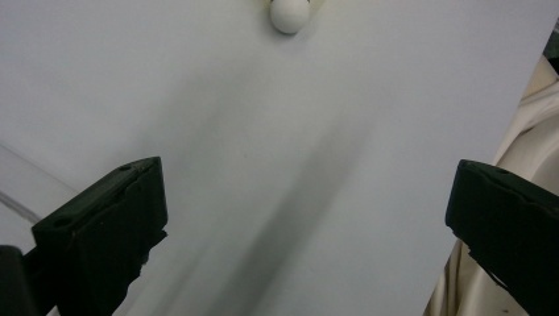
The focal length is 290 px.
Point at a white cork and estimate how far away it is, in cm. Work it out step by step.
Location: (290, 13)
Edges: (269, 17), (309, 17)
Apparent span = 309 - 269 = 40 px
Actual span ≈ 2.6 cm
Depth = focal length · actual span / apparent span = 290 · 2.6 / 40 = 18.9 cm
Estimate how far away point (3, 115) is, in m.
0.176
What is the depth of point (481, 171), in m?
0.077
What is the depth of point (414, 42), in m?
0.217
